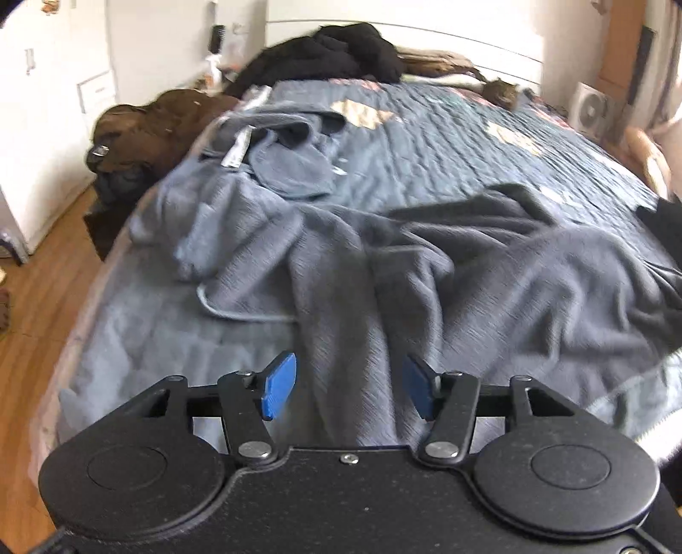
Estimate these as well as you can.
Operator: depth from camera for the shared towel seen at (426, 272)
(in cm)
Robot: about 28.6 cm
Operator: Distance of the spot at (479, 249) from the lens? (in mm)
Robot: about 315 mm
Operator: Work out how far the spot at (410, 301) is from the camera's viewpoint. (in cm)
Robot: about 27.5 cm
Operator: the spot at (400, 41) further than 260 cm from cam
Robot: no
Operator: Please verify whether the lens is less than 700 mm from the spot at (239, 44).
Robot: no
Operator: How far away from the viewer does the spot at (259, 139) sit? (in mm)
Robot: about 423 mm
